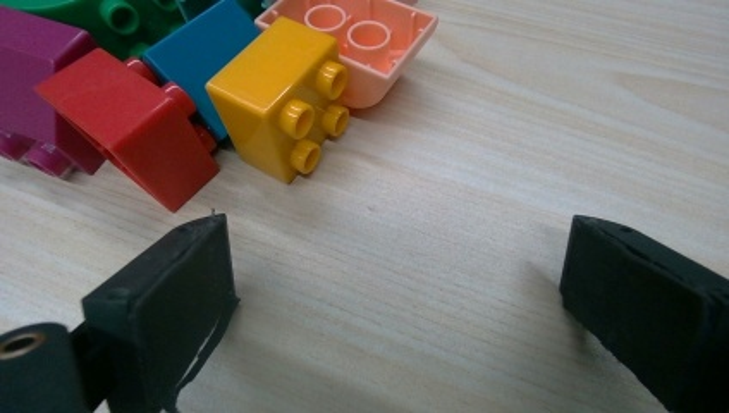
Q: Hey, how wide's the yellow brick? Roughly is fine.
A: I'd say 4 cm.
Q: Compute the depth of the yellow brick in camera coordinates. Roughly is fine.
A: The depth is 9 cm.
